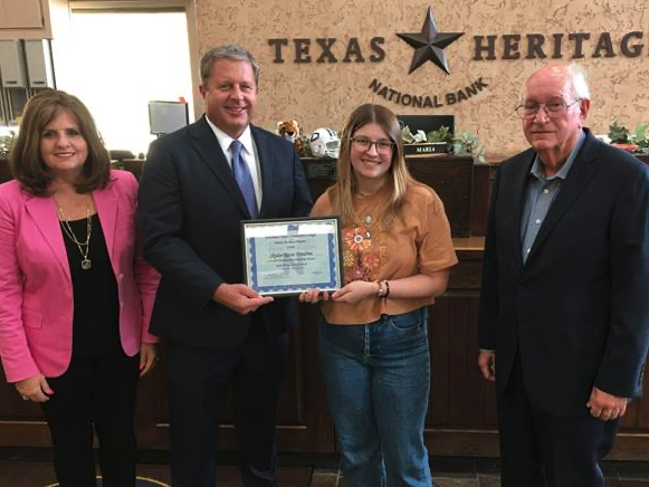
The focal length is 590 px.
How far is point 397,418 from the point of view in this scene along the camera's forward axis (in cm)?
164

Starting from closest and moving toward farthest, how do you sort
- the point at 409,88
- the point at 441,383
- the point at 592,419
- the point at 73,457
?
the point at 592,419, the point at 73,457, the point at 441,383, the point at 409,88

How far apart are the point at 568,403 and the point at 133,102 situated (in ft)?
11.6

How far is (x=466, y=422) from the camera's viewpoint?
7.47 ft

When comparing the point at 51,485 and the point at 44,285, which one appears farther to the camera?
the point at 51,485

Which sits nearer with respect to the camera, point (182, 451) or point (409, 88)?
point (182, 451)

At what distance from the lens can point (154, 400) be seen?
2342 millimetres

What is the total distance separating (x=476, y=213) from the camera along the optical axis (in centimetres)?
221

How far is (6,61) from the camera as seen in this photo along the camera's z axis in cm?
369

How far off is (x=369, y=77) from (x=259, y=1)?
786 millimetres

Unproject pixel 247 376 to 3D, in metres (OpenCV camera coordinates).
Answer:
(-0.23, 0.40, 1.77)

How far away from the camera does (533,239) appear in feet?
4.78

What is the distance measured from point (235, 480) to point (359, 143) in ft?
4.88

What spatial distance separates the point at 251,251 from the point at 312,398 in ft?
3.08

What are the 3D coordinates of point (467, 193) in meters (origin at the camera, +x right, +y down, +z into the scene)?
(0.52, -0.18, 2.15)

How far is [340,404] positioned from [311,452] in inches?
31.5

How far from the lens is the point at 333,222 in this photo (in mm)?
1576

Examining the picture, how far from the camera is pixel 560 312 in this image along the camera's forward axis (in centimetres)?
142

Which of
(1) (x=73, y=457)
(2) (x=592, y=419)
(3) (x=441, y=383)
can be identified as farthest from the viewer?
(3) (x=441, y=383)

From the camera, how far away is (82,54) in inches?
158

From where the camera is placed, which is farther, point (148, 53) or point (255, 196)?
point (148, 53)

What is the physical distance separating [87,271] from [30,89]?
2676 mm

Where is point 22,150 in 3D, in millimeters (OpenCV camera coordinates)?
(-799, -247, 1578)
